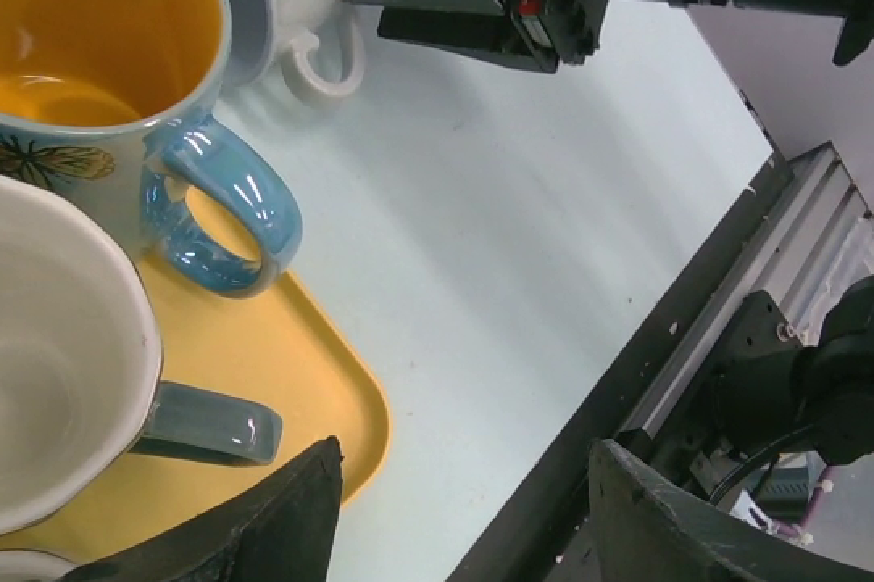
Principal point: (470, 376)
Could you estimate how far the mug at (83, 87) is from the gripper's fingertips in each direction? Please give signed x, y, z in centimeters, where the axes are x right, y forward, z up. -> (-14.8, 9.1, 12.9)
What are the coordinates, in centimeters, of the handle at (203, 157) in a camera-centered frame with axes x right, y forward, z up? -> (-7.3, 17.1, 6.0)
